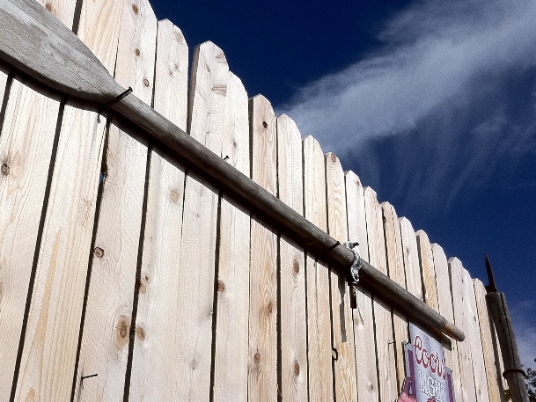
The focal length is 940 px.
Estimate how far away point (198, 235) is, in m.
1.643
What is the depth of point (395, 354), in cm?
203.8
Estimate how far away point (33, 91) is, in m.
1.461
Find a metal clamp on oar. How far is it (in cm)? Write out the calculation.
Pixel: (354, 273)
Endpoints: (354, 242), (354, 309)
Size in pixels = 309 - 242 = 67 px
Actual size ~ 14.0 cm
Depth = focal length * actual size / size in pixels = 940 * 14.0 / 67 = 196.4 cm
